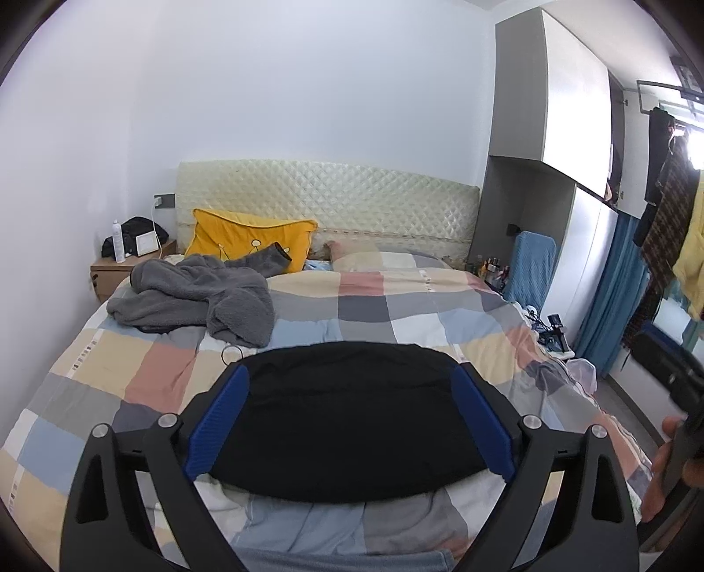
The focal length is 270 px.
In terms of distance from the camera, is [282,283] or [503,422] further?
[282,283]

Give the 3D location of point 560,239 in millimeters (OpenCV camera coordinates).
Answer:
(1232, -300, 1205)

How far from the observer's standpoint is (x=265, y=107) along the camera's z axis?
1.161m

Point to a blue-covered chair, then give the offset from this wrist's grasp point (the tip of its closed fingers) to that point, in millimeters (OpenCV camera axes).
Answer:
(533,264), offset (989, -177, 1077)

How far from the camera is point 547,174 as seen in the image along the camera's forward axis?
4.037 feet

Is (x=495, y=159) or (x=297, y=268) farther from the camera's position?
(x=495, y=159)

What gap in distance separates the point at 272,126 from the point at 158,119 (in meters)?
0.734

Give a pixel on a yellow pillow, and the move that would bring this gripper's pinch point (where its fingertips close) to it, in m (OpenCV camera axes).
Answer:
(251, 238), offset (-0.461, -0.286, 1.090)

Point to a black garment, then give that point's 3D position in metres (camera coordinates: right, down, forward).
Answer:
(352,418), at (0.006, 0.184, 0.362)

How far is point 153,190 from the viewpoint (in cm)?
123.7

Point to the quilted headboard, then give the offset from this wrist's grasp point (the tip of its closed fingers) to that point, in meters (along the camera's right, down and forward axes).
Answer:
(330,198), offset (-0.091, -0.509, 1.208)

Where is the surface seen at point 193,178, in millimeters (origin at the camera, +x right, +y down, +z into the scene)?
(-818, -593, 1178)

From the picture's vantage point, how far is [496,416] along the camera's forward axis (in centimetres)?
7.1

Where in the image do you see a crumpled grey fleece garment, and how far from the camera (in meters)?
[194, 295], 0.768 meters

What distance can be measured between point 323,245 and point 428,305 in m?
0.667

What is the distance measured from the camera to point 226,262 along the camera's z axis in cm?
106.8

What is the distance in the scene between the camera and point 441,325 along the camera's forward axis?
0.891m

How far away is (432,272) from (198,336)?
1000 mm

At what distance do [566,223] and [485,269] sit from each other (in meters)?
0.618

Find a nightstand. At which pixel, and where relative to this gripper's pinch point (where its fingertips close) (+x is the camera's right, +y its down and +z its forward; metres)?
(115, 269), offset (-1.169, -0.145, 0.853)

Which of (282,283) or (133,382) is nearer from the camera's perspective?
(133,382)

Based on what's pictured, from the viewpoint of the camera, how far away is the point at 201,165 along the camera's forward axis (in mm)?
1166

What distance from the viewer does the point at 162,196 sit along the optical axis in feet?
4.146
